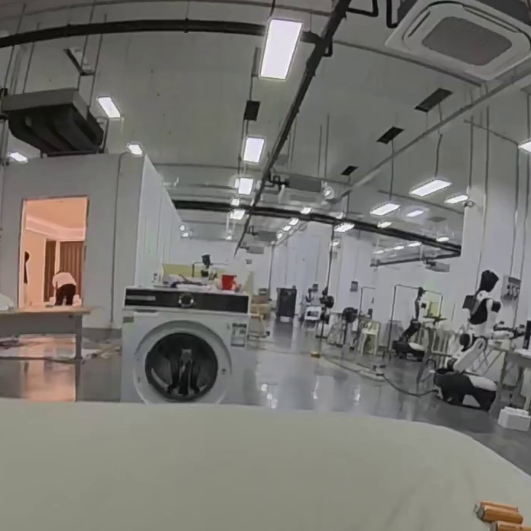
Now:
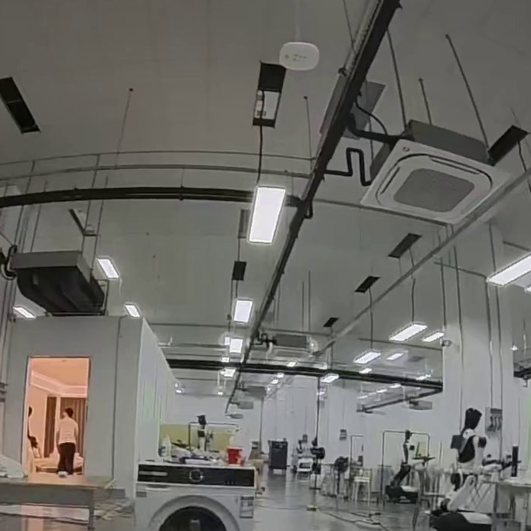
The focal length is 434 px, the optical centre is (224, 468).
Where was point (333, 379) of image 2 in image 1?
[347, 228]
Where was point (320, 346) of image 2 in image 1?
[335, 194]
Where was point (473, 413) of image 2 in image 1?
[489, 276]
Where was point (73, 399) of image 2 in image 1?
[73, 243]
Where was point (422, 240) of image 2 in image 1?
[453, 97]
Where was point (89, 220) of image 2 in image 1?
[86, 58]
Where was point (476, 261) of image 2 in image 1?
[508, 126]
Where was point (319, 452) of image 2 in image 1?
[328, 301]
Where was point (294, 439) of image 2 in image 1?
[304, 287]
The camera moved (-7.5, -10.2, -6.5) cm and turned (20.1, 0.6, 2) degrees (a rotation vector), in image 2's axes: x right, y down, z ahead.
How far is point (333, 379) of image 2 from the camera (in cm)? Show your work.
Same point in image 1: (347, 228)
Lens distortion: too large to triangulate
Depth by eye ≈ 814.0 cm
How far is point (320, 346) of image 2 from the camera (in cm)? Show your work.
Same point in image 1: (335, 194)
Lens distortion: too large to triangulate
Depth by eye ≈ 873.3 cm
